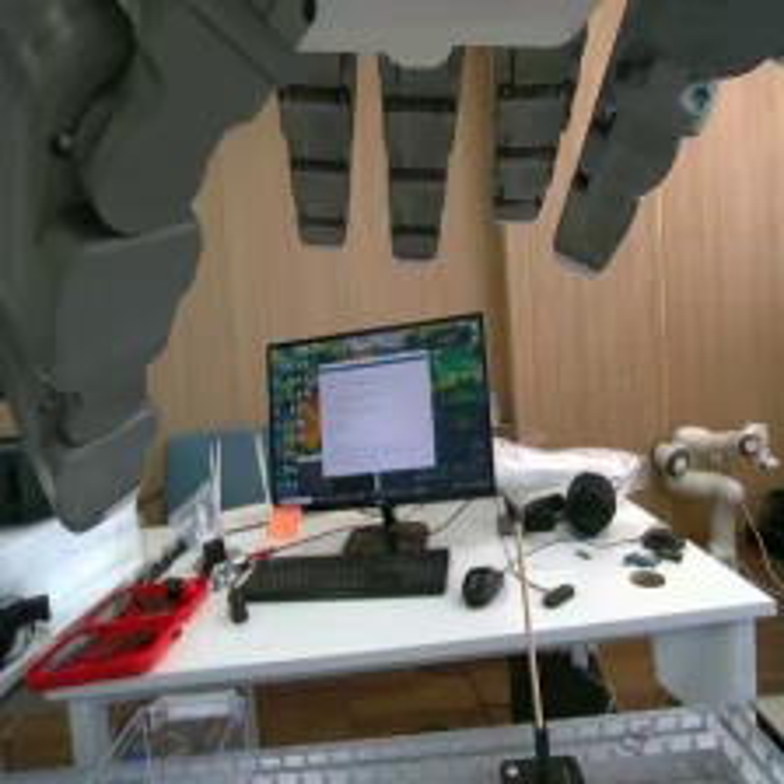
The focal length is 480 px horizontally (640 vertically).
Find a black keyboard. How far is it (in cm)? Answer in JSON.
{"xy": [425, 572], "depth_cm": 94.7}
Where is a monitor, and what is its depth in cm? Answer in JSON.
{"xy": [390, 418], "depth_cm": 112.2}
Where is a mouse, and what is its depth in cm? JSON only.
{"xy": [481, 586], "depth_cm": 84.2}
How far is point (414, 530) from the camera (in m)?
1.15
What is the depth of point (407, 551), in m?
1.04
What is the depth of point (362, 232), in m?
2.75
